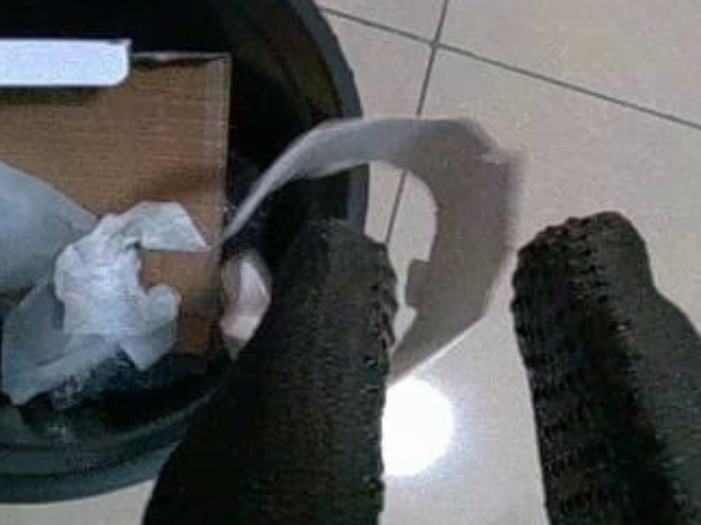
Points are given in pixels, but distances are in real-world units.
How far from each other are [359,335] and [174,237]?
0.369m

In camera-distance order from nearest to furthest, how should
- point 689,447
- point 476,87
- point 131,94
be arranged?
point 689,447 → point 131,94 → point 476,87

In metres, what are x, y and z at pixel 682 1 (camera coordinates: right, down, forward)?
(0.255, -0.201, 0.647)

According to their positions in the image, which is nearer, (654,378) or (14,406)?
(654,378)

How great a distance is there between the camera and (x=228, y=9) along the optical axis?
379 mm

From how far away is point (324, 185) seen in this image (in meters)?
0.377

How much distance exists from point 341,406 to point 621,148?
0.595 meters

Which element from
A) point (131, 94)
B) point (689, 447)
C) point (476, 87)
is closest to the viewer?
point (689, 447)

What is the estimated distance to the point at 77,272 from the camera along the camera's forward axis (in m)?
0.421

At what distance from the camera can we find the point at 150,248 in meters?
0.432

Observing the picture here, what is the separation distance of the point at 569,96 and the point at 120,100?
34.3 cm

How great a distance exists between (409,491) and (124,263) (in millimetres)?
237

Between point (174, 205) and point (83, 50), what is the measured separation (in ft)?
0.346

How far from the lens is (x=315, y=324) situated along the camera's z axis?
7.6 cm

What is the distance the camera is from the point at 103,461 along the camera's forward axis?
338 mm

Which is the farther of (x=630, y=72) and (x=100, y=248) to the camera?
(x=630, y=72)

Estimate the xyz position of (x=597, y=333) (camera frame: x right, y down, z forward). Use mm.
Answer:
(22, 6, 77)

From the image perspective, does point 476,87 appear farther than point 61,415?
Yes

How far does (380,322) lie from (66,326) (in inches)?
15.07

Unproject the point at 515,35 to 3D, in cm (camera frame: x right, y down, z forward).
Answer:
(12.0, -16.6, 62.3)

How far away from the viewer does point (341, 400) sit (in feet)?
0.231

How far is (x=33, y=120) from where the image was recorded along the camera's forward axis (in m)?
0.413

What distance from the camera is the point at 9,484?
319mm
